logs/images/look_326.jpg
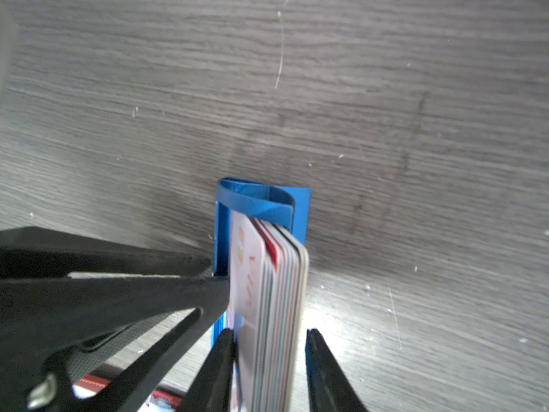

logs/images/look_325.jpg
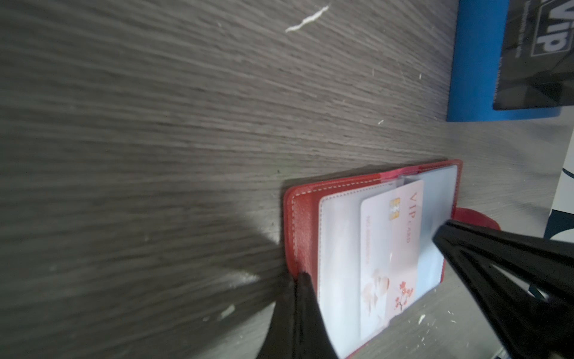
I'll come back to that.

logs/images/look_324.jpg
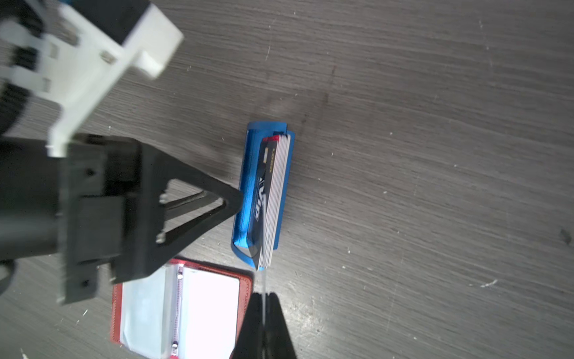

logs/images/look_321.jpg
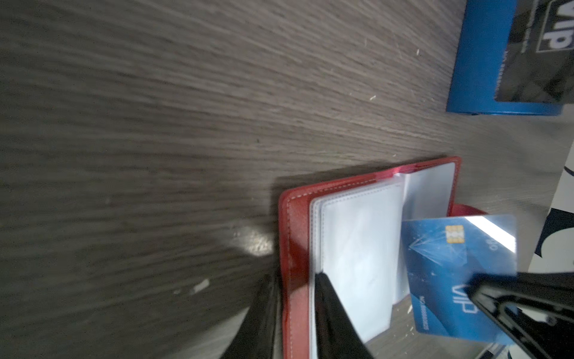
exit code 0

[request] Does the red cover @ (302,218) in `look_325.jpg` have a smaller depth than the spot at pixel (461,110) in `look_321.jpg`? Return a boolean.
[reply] True
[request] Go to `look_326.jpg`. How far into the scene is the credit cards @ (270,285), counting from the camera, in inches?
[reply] 2.8
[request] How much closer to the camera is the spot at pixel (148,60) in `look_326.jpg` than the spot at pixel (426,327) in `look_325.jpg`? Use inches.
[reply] 2.8
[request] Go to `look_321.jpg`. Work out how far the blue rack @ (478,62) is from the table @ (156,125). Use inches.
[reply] 7.1
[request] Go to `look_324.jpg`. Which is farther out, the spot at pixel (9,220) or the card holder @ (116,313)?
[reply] card holder @ (116,313)
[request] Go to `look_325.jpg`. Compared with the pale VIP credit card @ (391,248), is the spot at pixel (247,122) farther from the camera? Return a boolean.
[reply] False
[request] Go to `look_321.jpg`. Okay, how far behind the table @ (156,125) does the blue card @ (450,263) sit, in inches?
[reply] 2.2
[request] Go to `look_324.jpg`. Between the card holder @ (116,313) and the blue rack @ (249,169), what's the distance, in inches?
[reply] 8.9
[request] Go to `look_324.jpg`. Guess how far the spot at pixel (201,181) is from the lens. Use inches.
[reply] 5.6
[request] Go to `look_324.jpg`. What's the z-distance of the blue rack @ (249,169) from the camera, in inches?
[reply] 7.7
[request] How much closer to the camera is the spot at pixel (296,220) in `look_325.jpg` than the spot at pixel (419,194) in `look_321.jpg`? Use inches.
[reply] 1.8
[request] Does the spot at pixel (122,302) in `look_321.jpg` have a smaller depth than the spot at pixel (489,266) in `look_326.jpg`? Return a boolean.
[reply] True
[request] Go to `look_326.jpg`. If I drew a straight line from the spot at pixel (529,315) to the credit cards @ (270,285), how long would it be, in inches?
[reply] 4.6
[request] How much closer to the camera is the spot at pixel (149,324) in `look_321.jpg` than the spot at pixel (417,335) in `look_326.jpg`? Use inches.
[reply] 1.6
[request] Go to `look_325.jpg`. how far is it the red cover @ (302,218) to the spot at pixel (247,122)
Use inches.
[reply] 1.7
